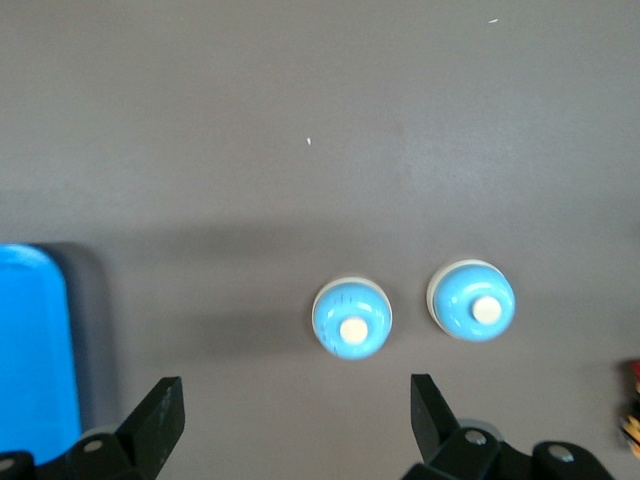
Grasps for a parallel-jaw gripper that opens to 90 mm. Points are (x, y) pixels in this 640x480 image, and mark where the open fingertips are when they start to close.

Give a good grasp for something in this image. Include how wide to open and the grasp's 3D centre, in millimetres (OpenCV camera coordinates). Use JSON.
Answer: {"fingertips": [[434, 338], [500, 256]], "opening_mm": 82, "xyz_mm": [114, 44, 303]}

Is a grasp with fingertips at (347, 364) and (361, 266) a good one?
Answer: Yes

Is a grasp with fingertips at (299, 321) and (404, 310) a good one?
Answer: Yes

